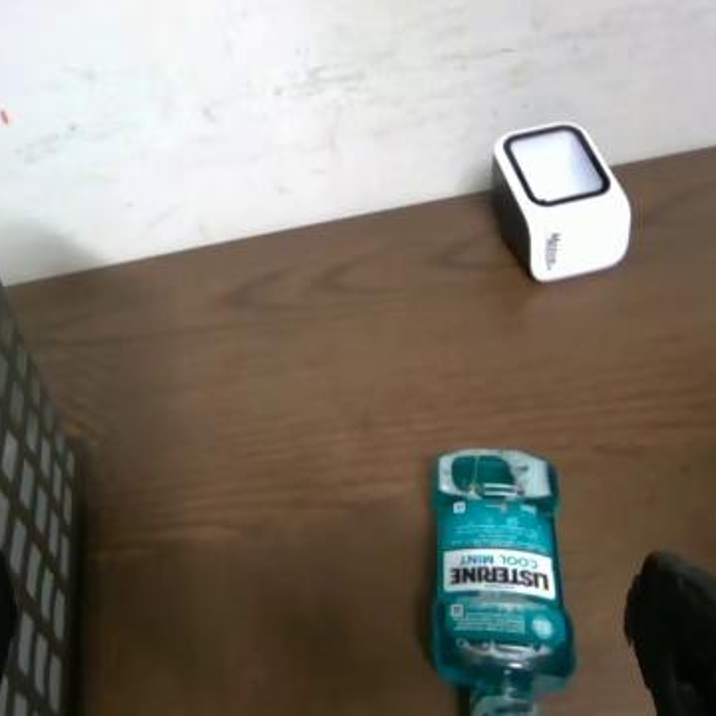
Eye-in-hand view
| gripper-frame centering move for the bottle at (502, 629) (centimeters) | right: 9, down: 19 |
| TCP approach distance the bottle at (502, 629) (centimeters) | 16 |
